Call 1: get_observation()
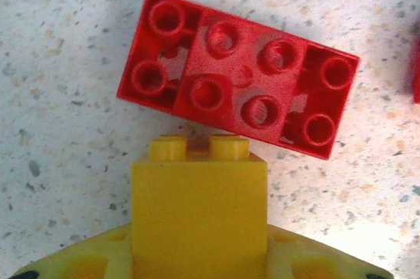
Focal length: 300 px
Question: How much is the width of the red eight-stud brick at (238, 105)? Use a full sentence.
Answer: From the image, the width of the red eight-stud brick at (238, 105) is estimated at 31 mm.

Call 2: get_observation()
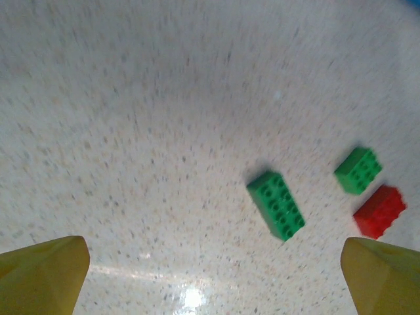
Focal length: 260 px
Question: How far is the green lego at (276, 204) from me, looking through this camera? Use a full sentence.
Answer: The camera sees the green lego at (276, 204) at a depth of 241 mm.

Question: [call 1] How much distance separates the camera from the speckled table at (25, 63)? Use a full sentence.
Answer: The estimated depth of the speckled table at (25, 63) from the camera is 99 mm.

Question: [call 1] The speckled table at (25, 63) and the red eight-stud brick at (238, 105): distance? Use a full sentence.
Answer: Measured in 3D, the distance from the speckled table at (25, 63) to the red eight-stud brick at (238, 105) is 72 mm.

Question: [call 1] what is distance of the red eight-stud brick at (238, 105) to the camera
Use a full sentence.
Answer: The depth of the red eight-stud brick at (238, 105) is 84 mm.

